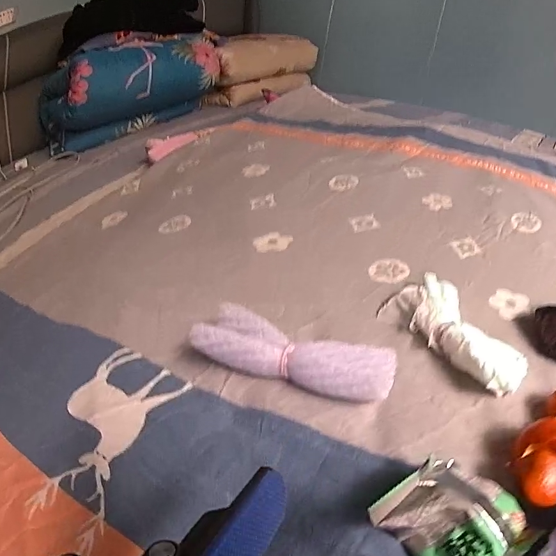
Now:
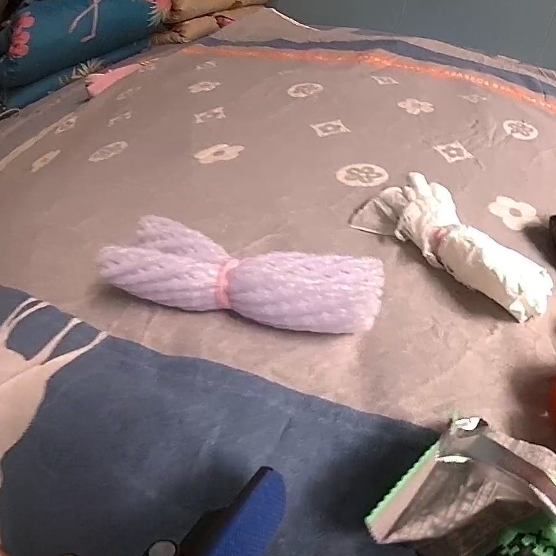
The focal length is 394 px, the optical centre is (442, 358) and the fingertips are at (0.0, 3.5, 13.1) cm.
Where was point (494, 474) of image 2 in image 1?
[449, 492]
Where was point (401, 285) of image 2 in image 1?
[410, 366]
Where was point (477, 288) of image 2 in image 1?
[466, 371]
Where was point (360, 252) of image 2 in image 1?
[382, 339]
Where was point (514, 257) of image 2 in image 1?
[498, 346]
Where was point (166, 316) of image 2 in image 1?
[239, 377]
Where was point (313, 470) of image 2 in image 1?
[340, 487]
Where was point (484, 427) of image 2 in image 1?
[453, 466]
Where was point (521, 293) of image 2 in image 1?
[495, 376]
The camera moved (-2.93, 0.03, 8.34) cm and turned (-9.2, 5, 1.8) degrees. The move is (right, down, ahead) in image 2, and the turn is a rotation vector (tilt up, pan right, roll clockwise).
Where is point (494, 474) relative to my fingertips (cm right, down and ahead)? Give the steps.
Same point in image 1: (449, 492)
Lens distortion: small
Corrected for the turn = (449, 492) rotated by (9.2, -5, -1.8) degrees = (418, 425)
Shift in x = 418 - 494 = -76 px
Pixels from centre = 418 - 442 = -24 px
Depth = (focal length × move right - pixels from centre × move ahead) / shift = (394 × (-2.93) - (-24) × 8.34) / (-76) = (-1154.42 - (-200.16)) / (-76) = -954.26 / (-76) = 12.6 cm
Right of the camera = (x - centre x) × depth / focal length = (494 - 442) × 12.6 / 394 = 1.7 cm
Down from the camera = (y - centre y) × depth / focal length = (474 - 358) × 12.6 / 394 = 3.7 cm
Offset = (right, down, depth) - fingertips = (1.7, 3.7, 12.6) - (0.0, 3.5, 13.1) = (1.7, 0.2, -0.5) cm
Between the fingers? yes
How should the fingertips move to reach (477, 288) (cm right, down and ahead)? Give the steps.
Same point in image 1: (466, 371)
Lens distortion: small
Corrected for the turn = (466, 371) rotated by (9.2, -5, -1.8) degrees = (431, 307)
Shift in x = 431 - 477 = -46 px
Pixels from centre = 431 - 442 = -11 px
Depth = (focal length × move right - pixels from centre × move ahead) / shift = (394 × (-2.93) - (-11) × 8.34) / (-46) = (-1154.42 - (-91.74)) / (-46) = -1062.68 / (-46) = 23.1 cm
Right of the camera = (x - centre x) × depth / focal length = (477 - 442) × 23.1 / 394 = 2.1 cm
Down from the camera = (y - centre y) × depth / focal length = (288 - 358) × 23.1 / 394 = -4.1 cm
Offset = (right, down, depth) - fingertips = (2.1, -4.1, 23.1) - (0.0, 3.5, 13.1) = (2.1, -7.6, 10.0) cm
Between the fingers? no
